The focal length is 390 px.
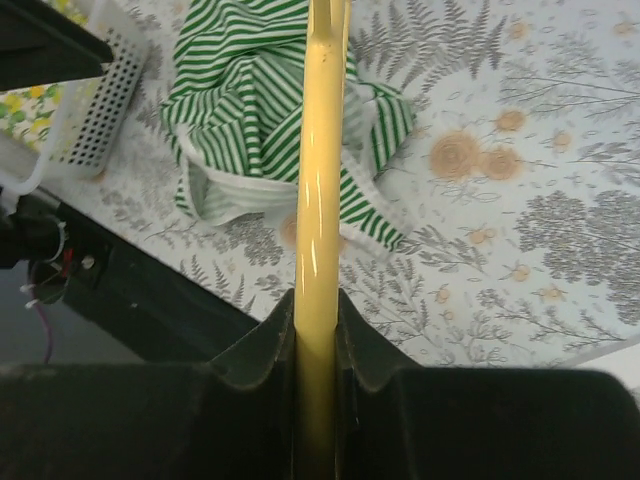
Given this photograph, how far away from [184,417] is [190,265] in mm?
464

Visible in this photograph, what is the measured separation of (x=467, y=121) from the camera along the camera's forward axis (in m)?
0.360

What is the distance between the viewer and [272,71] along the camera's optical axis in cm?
36.7

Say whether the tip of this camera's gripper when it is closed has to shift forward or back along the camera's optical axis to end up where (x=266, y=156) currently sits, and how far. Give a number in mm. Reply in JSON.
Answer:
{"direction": "forward", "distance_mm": 218}

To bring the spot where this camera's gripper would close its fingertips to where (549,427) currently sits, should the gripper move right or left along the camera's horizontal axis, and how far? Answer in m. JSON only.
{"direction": "right", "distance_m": 0.019}

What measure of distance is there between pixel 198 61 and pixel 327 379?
423 mm

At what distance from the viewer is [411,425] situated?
3.4 centimetres

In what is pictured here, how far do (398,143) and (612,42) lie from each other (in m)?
0.191

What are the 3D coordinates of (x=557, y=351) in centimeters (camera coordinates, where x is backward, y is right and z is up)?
(-32.7, 19.9, -9.0)

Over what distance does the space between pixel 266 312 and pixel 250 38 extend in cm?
28.1

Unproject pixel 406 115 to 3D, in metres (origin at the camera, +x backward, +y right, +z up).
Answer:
(-0.325, 0.072, 0.107)

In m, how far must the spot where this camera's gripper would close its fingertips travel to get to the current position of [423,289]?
0.243

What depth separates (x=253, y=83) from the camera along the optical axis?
36.7 cm

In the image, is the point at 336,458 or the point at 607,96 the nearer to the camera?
the point at 336,458

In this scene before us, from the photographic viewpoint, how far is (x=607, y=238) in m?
0.317

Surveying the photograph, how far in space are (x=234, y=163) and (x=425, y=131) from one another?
7.23 inches

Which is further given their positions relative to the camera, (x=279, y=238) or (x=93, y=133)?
(x=93, y=133)

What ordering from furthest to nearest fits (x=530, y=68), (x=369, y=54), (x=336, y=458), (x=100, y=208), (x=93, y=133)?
(x=100, y=208), (x=93, y=133), (x=369, y=54), (x=530, y=68), (x=336, y=458)

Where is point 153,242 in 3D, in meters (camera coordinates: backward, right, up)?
(-0.496, -0.212, 0.002)

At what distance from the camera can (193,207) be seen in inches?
16.53

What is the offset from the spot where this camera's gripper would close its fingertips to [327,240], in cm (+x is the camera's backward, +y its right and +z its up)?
(4.6, 0.3, 2.0)

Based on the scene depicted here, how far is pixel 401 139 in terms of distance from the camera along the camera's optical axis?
338 mm

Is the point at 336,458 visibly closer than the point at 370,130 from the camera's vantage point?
Yes

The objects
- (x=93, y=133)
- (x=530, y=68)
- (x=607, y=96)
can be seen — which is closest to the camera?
(x=607, y=96)

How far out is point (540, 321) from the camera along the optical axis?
1.091ft

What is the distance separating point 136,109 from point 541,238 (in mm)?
500

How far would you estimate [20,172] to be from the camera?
472 millimetres
